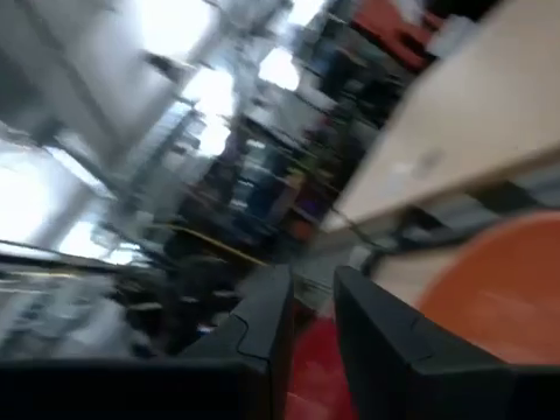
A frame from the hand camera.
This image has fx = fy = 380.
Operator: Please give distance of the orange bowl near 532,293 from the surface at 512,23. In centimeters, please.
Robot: 78.7 centimeters
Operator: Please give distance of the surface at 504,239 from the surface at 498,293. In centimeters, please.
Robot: 4.6 centimeters
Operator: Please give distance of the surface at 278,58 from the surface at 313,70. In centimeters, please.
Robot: 47.1 centimeters
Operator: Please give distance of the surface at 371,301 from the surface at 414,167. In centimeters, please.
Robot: 81.6 centimeters
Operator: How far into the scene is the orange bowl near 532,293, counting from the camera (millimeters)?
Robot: 283 millimeters
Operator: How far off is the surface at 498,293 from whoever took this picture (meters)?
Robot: 0.305 meters
